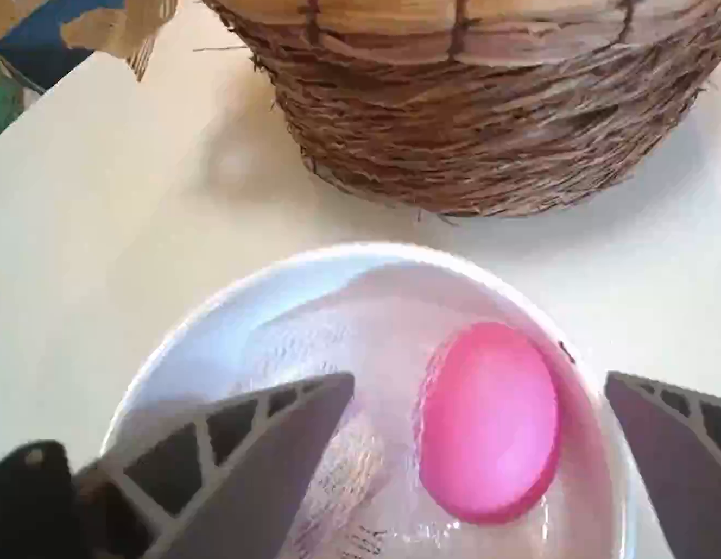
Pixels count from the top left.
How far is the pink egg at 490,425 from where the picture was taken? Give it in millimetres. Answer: The pink egg at 490,425 has a depth from the camera of 129 mm.
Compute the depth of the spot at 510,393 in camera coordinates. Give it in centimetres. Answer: The estimated depth of the spot at 510,393 from the camera is 13.0 cm.
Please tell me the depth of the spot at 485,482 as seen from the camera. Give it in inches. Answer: Along the camera's viewing axis, the spot at 485,482 is 5.1 in out.
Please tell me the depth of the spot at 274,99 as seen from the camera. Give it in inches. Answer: From the lens, the spot at 274,99 is about 10.8 in away.
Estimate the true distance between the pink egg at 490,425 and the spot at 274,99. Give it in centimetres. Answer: From the pink egg at 490,425 to the spot at 274,99 it is 21.0 cm.
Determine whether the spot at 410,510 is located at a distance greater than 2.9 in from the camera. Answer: yes
